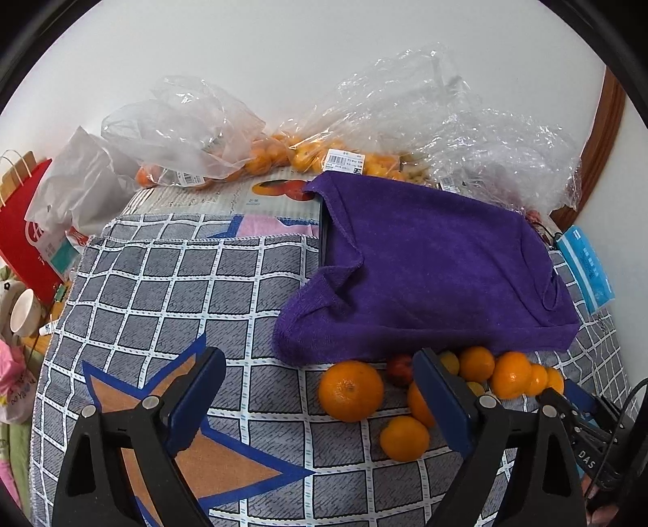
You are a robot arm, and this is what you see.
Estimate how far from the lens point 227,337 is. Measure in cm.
17.8 cm
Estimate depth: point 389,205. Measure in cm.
28.5 cm
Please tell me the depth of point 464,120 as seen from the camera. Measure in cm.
26.0 cm
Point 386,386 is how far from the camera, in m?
0.168 m
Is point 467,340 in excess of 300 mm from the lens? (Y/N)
N
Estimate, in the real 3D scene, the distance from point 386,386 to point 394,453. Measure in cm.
5.4 cm
